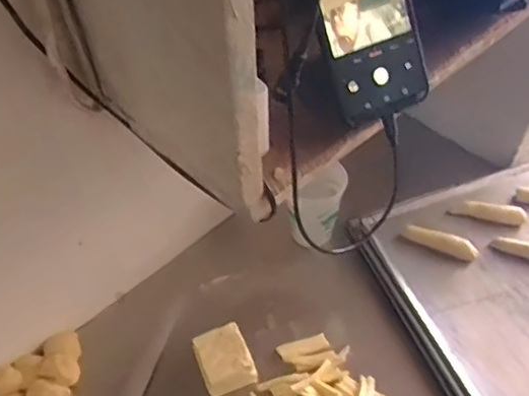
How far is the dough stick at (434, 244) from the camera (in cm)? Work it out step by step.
Opposite edges: (404, 227), (477, 256)
Physical size: about 9.8 cm
Size in pixels = sqrt((477 - 404)^2 + (256 - 227)^2) = 79 px
Focal length: about 580 px
Distance = focal length * physical size / size in pixels = 580 * 9.8 / 79 = 71.9 cm
